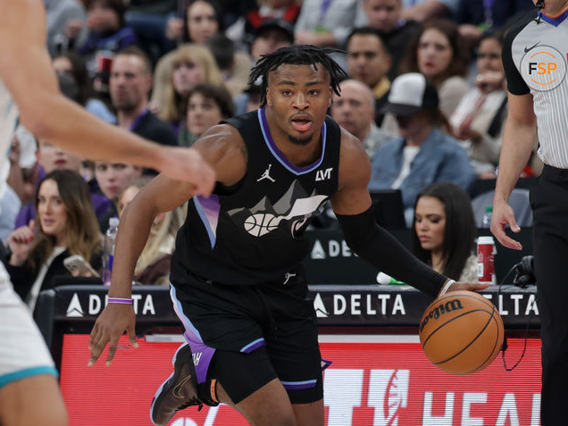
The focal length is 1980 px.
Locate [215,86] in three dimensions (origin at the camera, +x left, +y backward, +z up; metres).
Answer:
(0.58, -16.86, 1.08)

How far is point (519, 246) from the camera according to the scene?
9.00m

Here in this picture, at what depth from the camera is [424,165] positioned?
1488cm

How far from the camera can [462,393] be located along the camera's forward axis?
10.1 metres

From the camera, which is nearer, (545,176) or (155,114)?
(545,176)

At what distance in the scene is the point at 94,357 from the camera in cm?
786

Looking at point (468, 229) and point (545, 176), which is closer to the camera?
point (545, 176)

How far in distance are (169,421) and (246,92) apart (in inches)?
342

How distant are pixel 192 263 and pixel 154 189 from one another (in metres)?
0.57

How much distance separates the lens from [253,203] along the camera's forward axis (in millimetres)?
8351

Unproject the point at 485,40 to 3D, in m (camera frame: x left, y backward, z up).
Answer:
(-1.80, -17.67, 1.54)

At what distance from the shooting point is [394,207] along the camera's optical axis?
1295 centimetres

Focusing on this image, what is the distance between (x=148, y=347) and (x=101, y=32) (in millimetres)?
13588

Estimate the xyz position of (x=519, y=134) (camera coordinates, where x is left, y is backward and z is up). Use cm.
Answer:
(-109, -916, 36)

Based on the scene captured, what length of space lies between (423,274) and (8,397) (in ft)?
12.4

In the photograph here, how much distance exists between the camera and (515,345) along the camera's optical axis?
10.1 meters

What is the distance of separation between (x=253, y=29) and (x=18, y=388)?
1748 cm

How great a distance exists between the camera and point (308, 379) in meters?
8.75

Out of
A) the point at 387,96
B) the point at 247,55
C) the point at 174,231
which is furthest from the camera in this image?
the point at 247,55

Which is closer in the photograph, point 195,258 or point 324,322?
point 195,258

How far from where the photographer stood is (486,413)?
32.7ft

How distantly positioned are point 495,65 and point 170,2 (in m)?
8.38

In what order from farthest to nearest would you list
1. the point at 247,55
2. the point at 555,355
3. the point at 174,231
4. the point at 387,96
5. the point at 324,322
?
the point at 247,55, the point at 387,96, the point at 174,231, the point at 324,322, the point at 555,355
